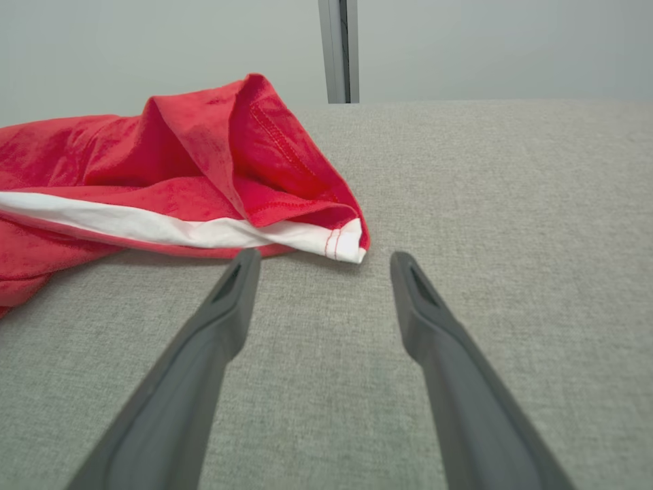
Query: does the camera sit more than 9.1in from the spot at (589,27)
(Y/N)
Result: Y
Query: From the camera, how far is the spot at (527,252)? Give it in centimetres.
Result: 18
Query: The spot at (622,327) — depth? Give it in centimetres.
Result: 14
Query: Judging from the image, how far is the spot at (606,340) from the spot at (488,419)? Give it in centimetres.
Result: 12
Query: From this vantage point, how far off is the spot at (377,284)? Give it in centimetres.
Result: 17
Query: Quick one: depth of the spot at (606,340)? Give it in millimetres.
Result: 139
